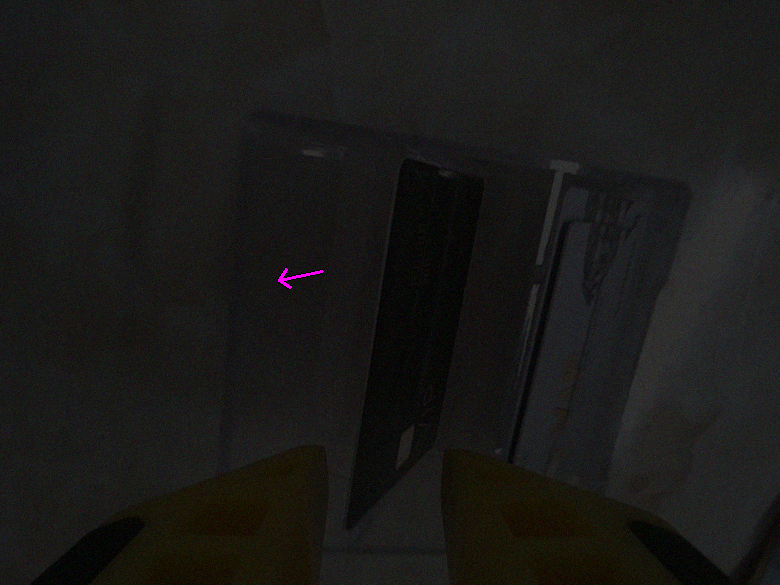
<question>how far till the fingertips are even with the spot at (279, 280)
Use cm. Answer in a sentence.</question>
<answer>The forward distance from the fingertips along the gripper's pointing direction to the spot at (279, 280) is 8.0 centimetres.</answer>
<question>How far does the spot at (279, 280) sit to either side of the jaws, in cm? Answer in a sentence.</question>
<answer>Measured left/right from the fingertips, the spot at (279, 280) sits 3.6 centimetres left.</answer>
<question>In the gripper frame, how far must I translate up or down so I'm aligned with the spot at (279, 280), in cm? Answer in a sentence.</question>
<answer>The vertical component of the spot at (279, 280)'s offset from the gripper axis, in the wrist image, is 0.5 centimetres up.</answer>
